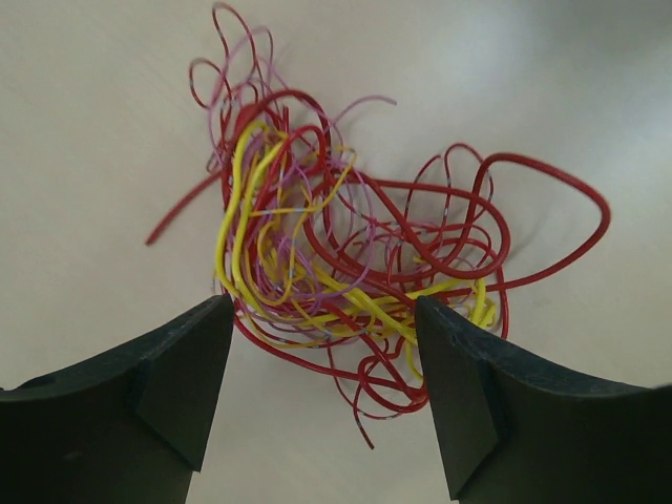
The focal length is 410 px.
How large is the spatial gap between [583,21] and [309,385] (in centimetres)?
21.8

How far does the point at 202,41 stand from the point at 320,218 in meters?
0.108

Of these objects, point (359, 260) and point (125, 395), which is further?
point (359, 260)

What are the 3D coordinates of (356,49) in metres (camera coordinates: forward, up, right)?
(0.196, 0.100, 0.008)

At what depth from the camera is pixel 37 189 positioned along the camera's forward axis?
0.231 metres

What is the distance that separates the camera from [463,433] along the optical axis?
97mm

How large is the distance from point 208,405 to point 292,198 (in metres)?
0.109

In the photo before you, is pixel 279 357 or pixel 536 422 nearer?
pixel 536 422

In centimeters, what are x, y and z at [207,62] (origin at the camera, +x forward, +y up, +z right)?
(20.7, 9.9, -6.7)

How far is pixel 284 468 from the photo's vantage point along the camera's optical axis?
0.232 m

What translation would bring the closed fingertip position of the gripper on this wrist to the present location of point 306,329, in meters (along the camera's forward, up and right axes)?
(0.055, -0.019, -0.010)

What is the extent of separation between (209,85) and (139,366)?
16.8cm

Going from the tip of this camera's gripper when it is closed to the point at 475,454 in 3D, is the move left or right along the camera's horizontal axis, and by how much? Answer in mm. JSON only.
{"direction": "right", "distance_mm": 35}

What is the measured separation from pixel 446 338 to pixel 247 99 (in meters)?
0.159

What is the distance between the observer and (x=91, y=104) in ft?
0.718

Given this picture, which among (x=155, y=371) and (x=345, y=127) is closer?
(x=155, y=371)

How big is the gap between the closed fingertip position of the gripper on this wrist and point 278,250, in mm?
47

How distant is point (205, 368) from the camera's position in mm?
122

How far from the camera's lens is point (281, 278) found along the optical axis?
0.186m

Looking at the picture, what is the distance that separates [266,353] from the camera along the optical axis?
224 mm

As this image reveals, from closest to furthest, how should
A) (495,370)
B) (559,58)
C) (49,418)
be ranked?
(49,418)
(495,370)
(559,58)

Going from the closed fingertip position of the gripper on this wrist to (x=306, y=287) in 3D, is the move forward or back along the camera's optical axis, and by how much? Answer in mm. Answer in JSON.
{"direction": "forward", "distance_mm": 36}

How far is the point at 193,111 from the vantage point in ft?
0.694

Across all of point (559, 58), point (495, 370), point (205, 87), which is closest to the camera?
point (495, 370)

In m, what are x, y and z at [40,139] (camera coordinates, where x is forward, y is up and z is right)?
(0.226, 0.066, -0.166)

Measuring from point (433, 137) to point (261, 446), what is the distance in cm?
19.1

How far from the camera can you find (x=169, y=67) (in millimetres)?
210
